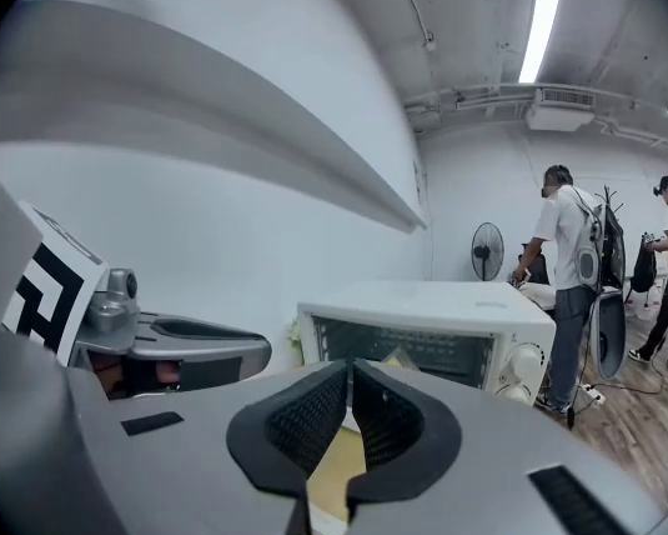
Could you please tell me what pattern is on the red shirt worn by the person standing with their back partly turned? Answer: The shirt that person is wearing is white, not red.
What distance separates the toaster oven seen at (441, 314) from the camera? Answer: Roughly 22.8 cm from the viewpoint.
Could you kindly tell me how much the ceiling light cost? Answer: Sorry, the photo can't show its price.
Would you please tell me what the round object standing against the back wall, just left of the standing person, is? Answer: It is an electric fan.
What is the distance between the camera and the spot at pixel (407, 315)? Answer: 24.7 cm or so.
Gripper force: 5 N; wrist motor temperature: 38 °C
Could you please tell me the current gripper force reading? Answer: The gripper force reading is 5 N.
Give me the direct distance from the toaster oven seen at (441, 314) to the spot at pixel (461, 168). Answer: It comes to 314.6 cm.
